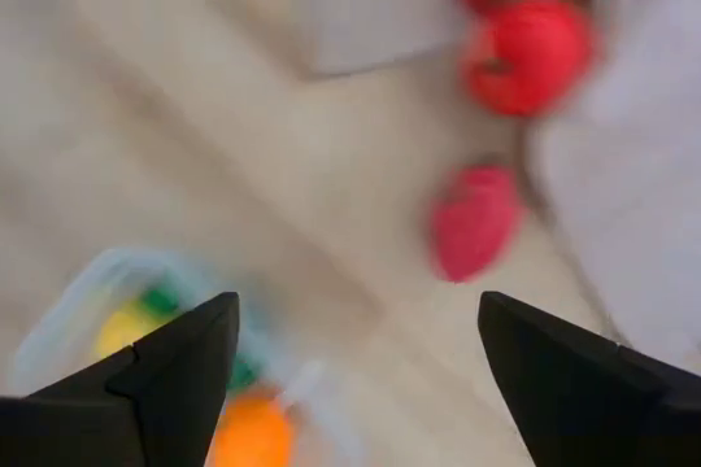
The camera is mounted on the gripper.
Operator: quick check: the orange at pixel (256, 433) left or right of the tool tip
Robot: Left.
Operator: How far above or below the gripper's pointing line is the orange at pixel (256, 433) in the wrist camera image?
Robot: 150 mm down.
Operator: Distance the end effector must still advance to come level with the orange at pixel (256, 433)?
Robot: 104 mm.
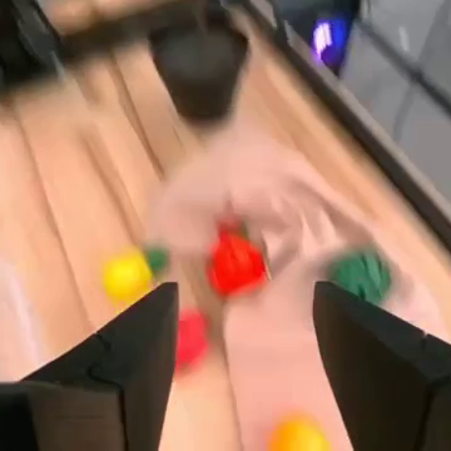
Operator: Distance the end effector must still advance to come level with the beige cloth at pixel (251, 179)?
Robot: 373 mm.
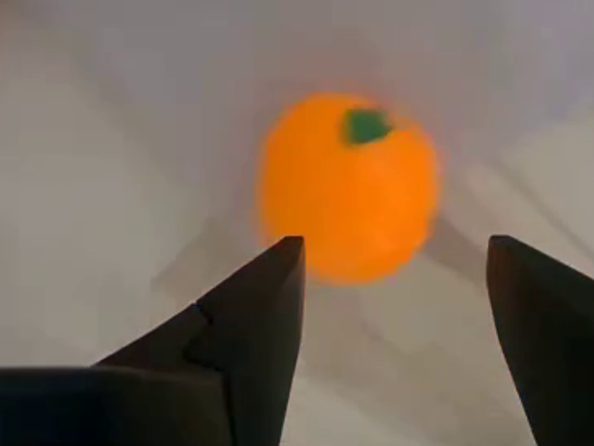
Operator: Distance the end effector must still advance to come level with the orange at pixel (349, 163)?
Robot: 36 mm.
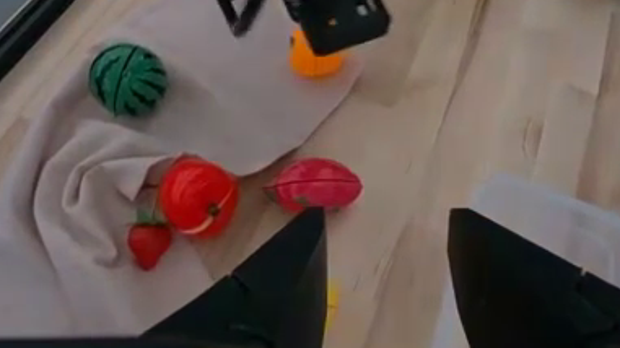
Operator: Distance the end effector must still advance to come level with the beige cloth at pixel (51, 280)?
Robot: 224 mm.
